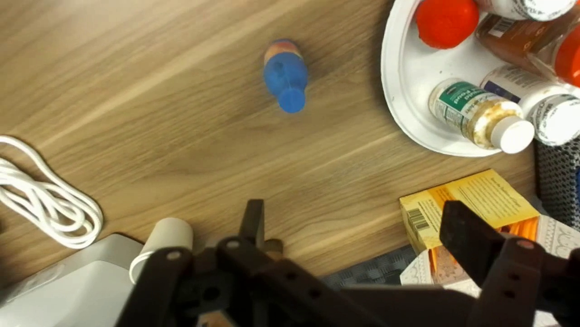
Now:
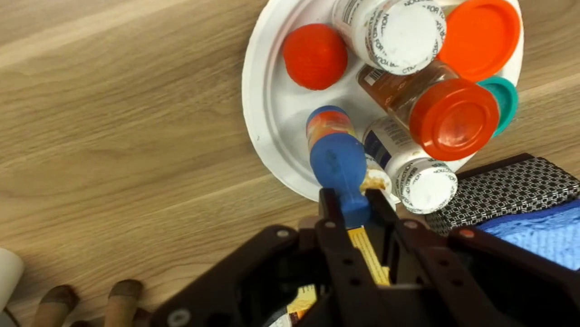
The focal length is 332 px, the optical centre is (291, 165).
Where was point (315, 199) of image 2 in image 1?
[438, 149]
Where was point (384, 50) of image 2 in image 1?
[533, 1]
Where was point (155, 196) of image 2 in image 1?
[296, 162]
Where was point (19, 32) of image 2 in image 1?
[203, 36]
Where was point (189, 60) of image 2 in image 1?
[331, 40]
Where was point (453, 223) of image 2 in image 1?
[575, 156]
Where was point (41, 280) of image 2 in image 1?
[204, 244]
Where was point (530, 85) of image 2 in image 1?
out of view
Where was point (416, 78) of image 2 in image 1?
[555, 22]
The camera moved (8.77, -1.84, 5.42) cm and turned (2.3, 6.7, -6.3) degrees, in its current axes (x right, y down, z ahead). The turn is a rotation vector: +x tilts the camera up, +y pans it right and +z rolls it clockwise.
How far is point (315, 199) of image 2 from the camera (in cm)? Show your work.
Same point in image 1: (438, 149)
Lens distortion: small
With the camera's turn undone = (438, 149) rotated by (-2.3, -6.7, 6.3) degrees = (394, 176)
Parallax in x = 394 − 315 = 79 px
Pixels from centre = 394 − 291 = 103 px
Depth = (focal length × move right − pixels from centre × move ahead) / parallax = (332 × 8.77 − 103 × 5.42) / 79 = (2911.64 − 558.26) / 79 = 2353.38 / 79 = 29.8 cm
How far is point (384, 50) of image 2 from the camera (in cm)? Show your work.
Same point in image 1: (533, 1)
Lens distortion: small
With the camera's turn undone = (533, 1) rotated by (-2.3, -6.7, 6.3) degrees = (489, 51)
Parallax in x = 489 − 384 = 105 px
Pixels from centre = 489 − 291 = 198 px
Depth = (focal length × move right − pixels from centre × move ahead) / parallax = (332 × 8.77 − 198 × 5.42) / 105 = (2911.64 − 1073.16) / 105 = 1838.48 / 105 = 17.5 cm
